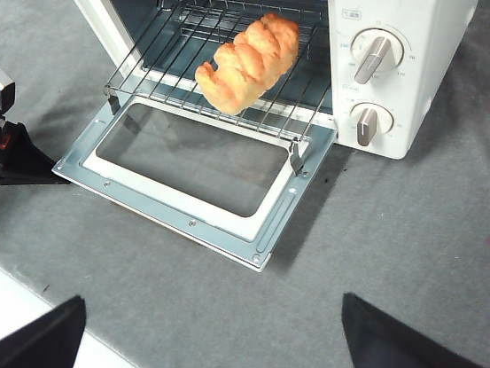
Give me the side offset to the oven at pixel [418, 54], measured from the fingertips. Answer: 0.138 m right
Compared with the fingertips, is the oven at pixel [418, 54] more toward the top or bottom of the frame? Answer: top
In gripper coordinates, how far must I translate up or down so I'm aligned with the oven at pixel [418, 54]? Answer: 0.073 m up
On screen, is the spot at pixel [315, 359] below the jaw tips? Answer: yes
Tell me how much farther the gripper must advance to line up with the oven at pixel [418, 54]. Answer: 0.187 m
